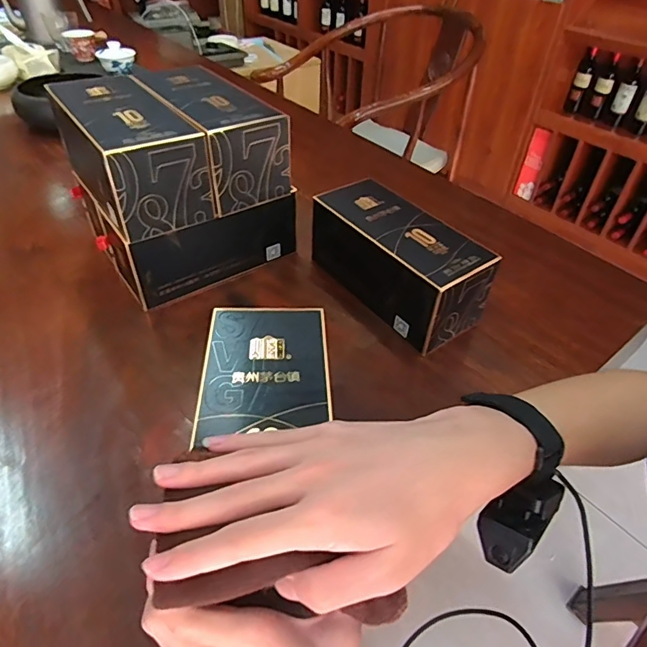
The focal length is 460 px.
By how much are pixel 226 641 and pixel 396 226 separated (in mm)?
392

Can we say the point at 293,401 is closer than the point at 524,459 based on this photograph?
No

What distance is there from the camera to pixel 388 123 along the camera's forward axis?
183.8 centimetres

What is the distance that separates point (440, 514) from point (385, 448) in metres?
0.04

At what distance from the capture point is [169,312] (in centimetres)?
52.4

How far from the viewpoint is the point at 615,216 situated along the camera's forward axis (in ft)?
7.37

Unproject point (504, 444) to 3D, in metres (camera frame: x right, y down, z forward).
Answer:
(0.104, 0.070, 0.265)

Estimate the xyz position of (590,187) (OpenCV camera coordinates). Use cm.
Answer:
(142.1, -72.5, 237.0)

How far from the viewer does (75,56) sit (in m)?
1.16

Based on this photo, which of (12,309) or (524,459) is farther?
(12,309)

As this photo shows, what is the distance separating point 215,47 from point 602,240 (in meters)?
2.02

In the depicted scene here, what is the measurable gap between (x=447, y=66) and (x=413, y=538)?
1793mm

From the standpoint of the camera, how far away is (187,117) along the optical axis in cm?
45.1

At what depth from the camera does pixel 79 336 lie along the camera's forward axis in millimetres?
493

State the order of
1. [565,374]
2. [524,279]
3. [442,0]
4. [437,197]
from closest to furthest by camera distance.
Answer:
[565,374], [524,279], [437,197], [442,0]

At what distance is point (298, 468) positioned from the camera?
255 mm

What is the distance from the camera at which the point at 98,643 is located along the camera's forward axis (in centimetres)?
30.5

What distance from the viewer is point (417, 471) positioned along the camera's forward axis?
24.6 centimetres

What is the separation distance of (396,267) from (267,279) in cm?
17.8

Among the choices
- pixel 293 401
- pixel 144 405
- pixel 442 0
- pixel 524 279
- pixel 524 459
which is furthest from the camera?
pixel 442 0

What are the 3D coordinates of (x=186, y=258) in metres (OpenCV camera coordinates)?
(-0.203, -0.097, 0.685)

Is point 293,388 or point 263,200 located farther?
point 263,200

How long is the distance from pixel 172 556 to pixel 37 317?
391mm
